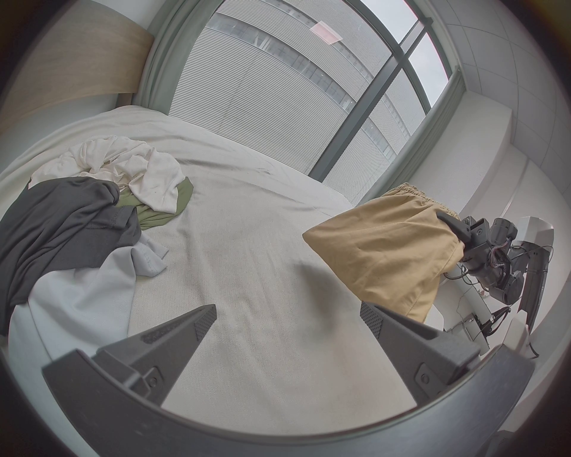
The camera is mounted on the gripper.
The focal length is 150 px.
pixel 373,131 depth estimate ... 1.23 metres.
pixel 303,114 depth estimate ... 1.08 metres.
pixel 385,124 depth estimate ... 1.19 metres.
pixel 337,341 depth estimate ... 0.23 metres.
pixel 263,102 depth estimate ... 0.93 metres.
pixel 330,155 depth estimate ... 1.32 metres.
